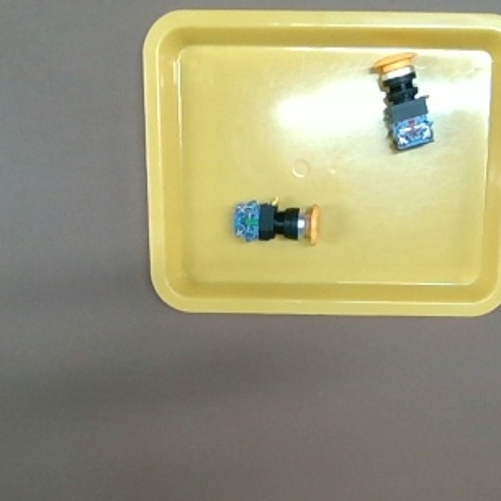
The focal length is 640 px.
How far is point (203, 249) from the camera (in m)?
0.60
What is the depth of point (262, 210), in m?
0.57
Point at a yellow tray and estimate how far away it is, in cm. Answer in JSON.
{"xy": [264, 99], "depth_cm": 57.4}
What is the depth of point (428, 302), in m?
0.59
